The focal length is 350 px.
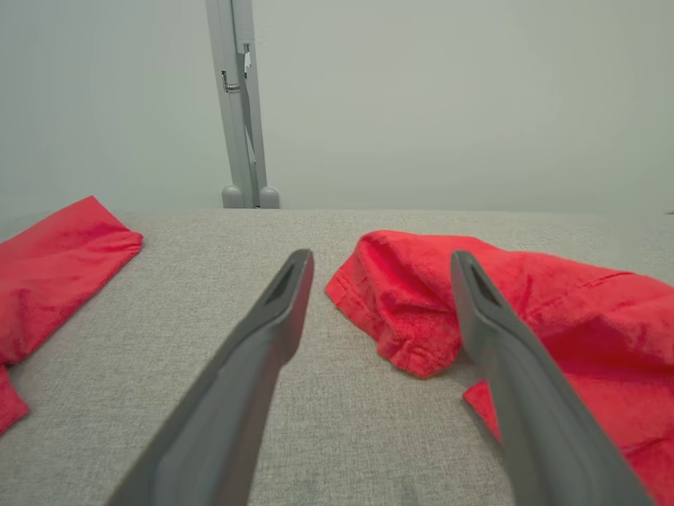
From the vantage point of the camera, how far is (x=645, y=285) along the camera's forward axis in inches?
5.83

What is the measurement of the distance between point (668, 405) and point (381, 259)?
0.158m

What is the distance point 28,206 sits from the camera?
0.680 meters

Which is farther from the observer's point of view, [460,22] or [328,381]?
[460,22]

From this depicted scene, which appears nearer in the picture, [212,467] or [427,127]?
[212,467]

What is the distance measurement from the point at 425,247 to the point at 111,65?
0.598 metres

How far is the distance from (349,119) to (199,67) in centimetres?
25.4

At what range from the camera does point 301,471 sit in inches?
6.87

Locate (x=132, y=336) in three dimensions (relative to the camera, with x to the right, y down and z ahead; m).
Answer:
(-0.135, 0.056, 0.240)

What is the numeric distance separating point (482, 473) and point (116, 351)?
229 millimetres

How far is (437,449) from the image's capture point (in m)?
0.181

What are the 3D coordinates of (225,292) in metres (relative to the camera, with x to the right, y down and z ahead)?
(-0.085, 0.030, 0.273)

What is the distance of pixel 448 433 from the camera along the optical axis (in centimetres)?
18.7

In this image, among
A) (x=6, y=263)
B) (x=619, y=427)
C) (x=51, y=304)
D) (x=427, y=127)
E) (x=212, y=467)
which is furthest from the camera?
(x=427, y=127)

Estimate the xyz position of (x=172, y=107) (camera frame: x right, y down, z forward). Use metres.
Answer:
(-0.273, -0.243, 0.583)

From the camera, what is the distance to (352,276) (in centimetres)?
26.2

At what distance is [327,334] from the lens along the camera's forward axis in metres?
0.238

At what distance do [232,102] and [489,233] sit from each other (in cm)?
46.9

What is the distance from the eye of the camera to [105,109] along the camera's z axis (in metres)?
0.582

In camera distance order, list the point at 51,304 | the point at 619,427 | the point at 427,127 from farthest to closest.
the point at 427,127 → the point at 51,304 → the point at 619,427

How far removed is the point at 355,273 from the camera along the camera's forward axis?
0.261 m

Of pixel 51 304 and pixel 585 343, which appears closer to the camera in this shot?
pixel 585 343

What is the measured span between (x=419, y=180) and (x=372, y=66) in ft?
0.755
